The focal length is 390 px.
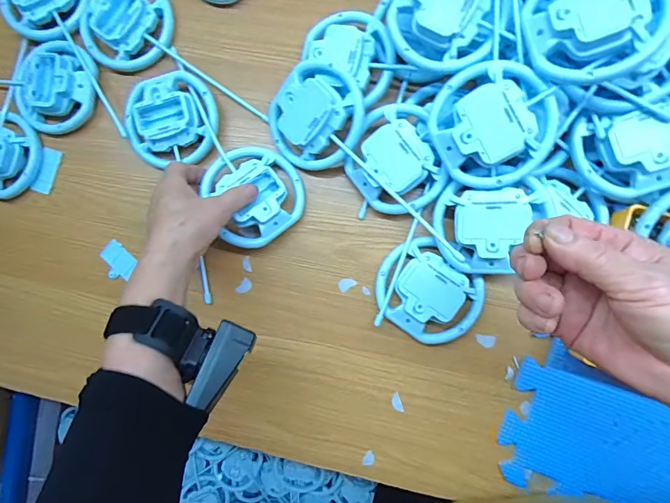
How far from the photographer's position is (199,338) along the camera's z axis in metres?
0.307

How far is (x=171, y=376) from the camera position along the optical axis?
0.937 ft

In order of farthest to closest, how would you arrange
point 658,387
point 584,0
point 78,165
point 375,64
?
point 78,165
point 375,64
point 584,0
point 658,387

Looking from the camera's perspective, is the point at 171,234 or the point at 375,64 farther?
the point at 375,64

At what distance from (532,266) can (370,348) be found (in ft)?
0.727

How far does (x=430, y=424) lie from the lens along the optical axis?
40.2 cm

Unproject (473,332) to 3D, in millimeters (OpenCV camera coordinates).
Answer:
(141, 82, 403)

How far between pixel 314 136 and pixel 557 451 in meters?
0.389

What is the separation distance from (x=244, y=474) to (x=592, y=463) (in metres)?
0.709

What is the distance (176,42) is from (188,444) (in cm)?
42.2

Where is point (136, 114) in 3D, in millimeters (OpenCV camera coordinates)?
(-215, -148, 423)

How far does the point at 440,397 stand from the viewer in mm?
404

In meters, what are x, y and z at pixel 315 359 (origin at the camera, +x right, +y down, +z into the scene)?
(-0.021, 0.116, 0.422)

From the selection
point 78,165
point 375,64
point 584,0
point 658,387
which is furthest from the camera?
point 78,165

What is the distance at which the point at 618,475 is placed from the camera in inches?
14.78

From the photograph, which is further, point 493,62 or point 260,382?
point 260,382

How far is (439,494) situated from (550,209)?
0.299 meters

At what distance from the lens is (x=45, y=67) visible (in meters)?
0.444

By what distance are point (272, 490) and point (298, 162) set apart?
0.772 metres

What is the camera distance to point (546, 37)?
0.319 m

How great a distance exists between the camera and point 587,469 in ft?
1.251

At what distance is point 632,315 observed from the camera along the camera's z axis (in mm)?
203

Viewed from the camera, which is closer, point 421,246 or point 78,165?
point 421,246
